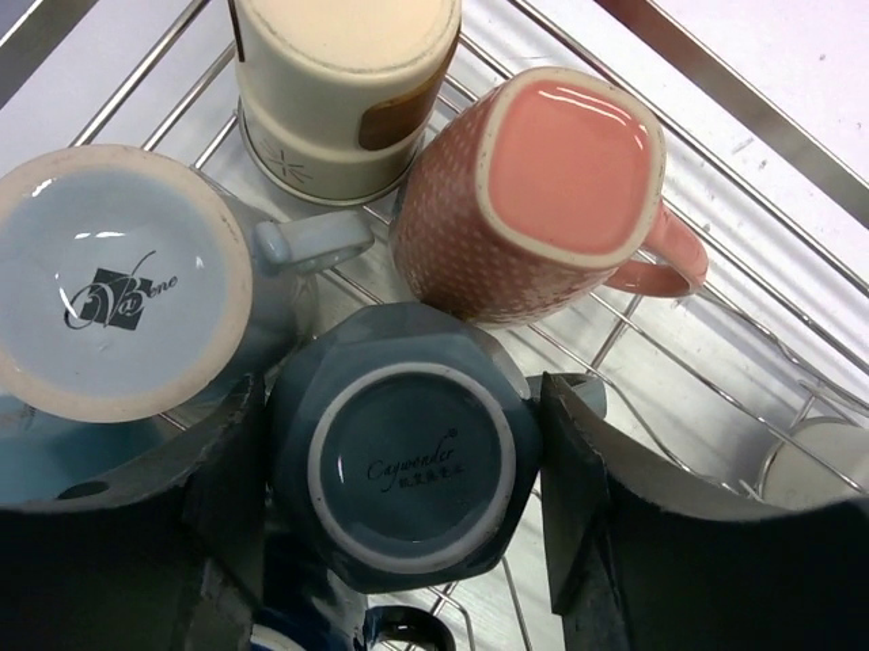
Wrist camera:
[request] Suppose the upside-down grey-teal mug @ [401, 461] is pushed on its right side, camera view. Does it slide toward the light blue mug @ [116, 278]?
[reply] yes
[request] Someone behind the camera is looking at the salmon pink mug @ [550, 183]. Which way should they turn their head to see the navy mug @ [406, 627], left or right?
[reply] left
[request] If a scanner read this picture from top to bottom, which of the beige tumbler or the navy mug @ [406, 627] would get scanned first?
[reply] the beige tumbler
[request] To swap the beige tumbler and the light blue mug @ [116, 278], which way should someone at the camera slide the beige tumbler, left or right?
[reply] left
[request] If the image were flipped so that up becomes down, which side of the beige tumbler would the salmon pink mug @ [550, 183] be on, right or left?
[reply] right
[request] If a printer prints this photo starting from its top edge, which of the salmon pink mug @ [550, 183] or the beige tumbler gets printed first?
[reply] the beige tumbler
